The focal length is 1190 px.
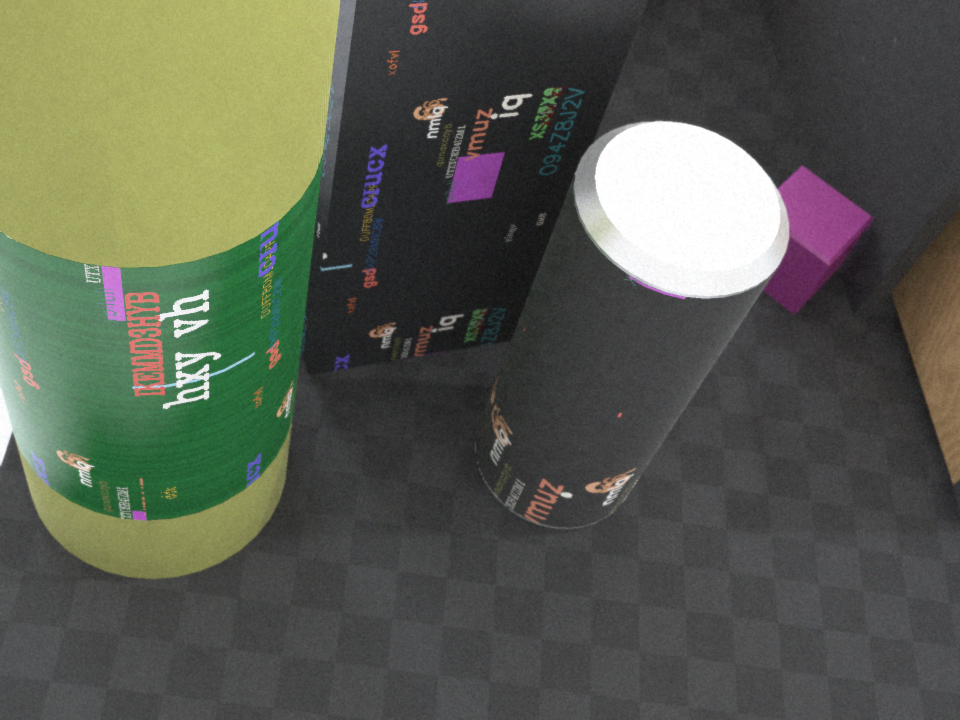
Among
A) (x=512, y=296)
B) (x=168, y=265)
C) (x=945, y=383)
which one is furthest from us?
(x=945, y=383)

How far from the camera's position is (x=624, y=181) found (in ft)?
0.908

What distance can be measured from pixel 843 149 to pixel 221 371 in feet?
0.956

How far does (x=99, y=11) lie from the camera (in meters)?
0.178

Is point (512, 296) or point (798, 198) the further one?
point (798, 198)

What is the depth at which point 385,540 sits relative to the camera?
0.363 meters

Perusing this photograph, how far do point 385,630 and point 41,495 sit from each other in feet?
0.340

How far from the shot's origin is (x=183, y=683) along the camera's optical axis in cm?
32.9

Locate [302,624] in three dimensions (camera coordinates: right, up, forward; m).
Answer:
(-0.051, -0.076, 0.344)

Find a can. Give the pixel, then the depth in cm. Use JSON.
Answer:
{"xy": [626, 317], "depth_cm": 27.9}

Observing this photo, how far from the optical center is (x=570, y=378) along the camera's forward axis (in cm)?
30.7

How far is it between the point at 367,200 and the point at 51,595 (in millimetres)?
142

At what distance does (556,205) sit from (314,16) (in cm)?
15.5

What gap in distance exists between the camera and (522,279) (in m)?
0.379

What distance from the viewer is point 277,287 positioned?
0.825 feet

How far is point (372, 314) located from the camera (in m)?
0.369

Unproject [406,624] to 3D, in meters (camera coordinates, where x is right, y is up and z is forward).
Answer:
(-0.022, -0.078, 0.350)

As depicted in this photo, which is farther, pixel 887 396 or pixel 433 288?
pixel 887 396
